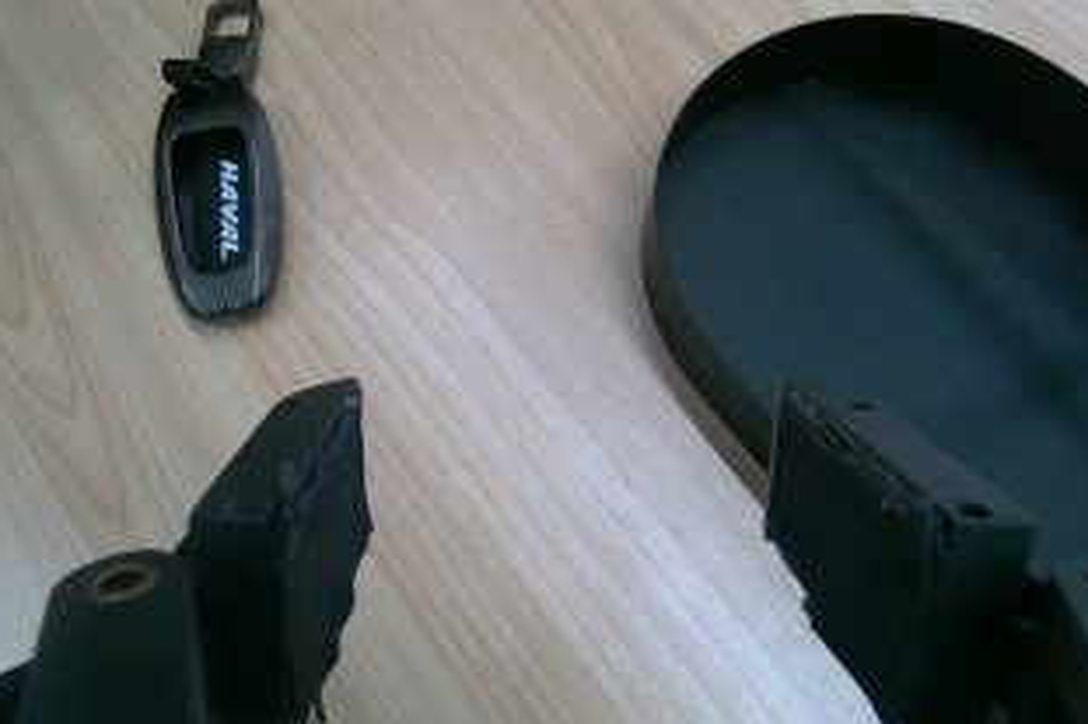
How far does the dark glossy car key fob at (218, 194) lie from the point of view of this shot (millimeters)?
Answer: 251 millimeters
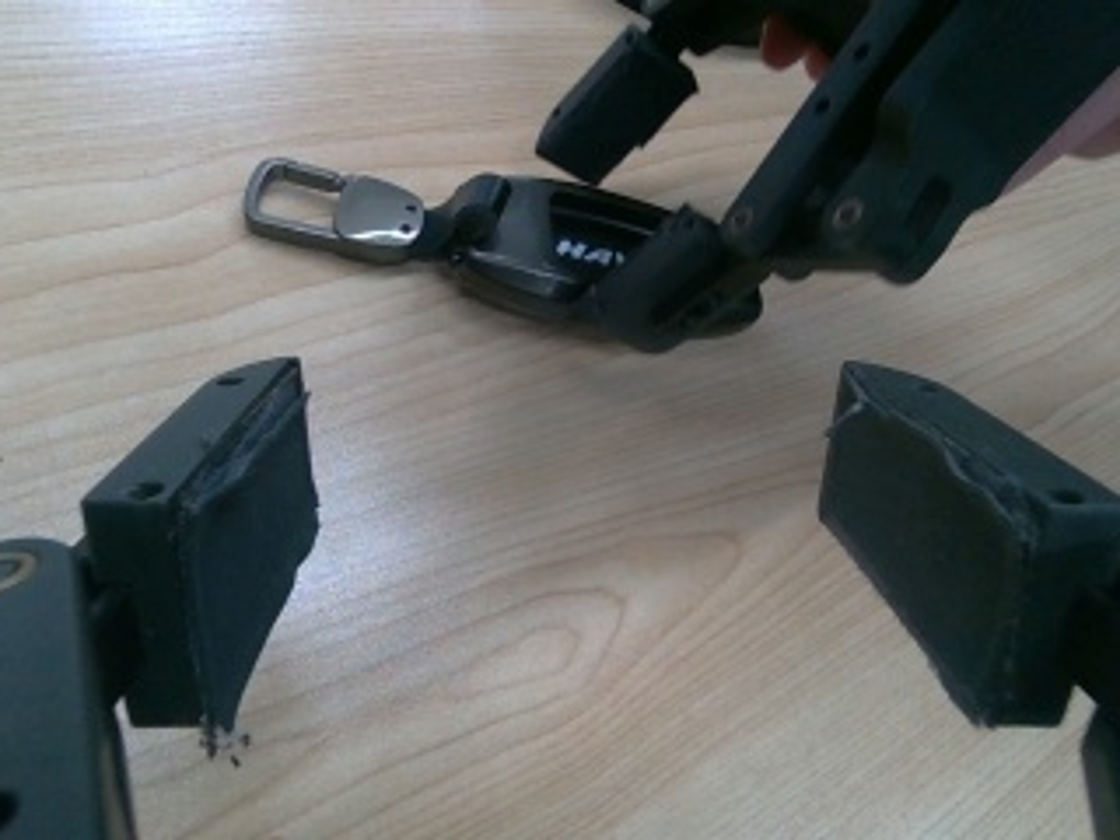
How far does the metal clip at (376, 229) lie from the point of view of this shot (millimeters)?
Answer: 183 millimeters
